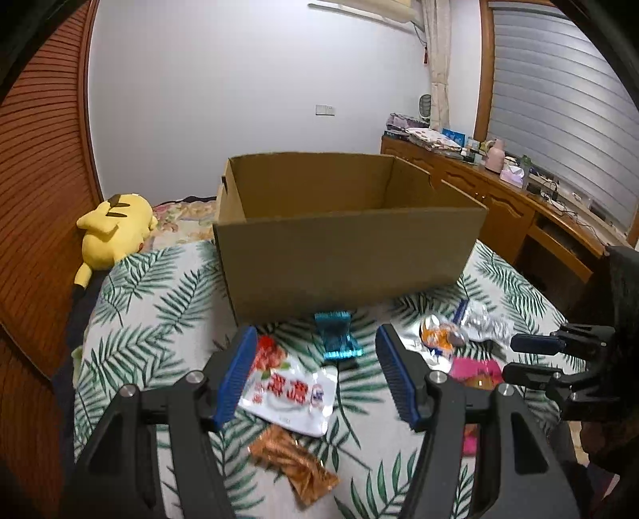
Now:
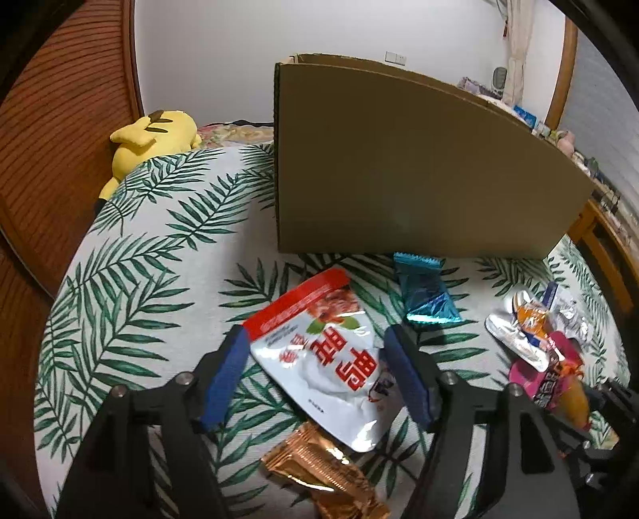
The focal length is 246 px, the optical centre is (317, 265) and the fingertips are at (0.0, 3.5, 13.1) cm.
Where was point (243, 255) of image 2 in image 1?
[215, 333]
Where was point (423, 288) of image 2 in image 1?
[336, 335]
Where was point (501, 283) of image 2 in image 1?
[408, 315]
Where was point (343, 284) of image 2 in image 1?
[272, 344]
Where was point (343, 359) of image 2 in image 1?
[288, 389]
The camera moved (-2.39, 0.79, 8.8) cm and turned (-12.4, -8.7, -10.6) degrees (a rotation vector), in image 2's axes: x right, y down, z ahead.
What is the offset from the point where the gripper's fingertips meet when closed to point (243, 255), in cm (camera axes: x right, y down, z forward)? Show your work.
Same point in image 1: (215, 333)
Lens distortion: too large to triangulate
Depth by eye ≈ 16.8 cm
Right of the camera ≈ -5.3 cm
Down from the camera ≈ -0.7 cm
Offset = (right, down, depth) - fingertips = (-5.3, -0.7, 16.8) - (0.0, 3.5, 13.1) = (-5.3, -4.2, 3.7) cm
Would the fingertips close on that exact spot? no
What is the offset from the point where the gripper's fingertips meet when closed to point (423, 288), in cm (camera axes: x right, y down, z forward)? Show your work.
Same point in image 1: (336, 335)
Lens distortion: too large to triangulate
Depth by eye ≈ 14.7 cm
Right of the camera ≈ 6.8 cm
Down from the camera ≈ 1.5 cm
Offset = (right, down, depth) - fingertips = (6.8, 1.5, 14.7) - (0.0, 3.5, 13.1) = (6.8, -2.0, 1.6) cm
Would the fingertips close on that exact spot? no
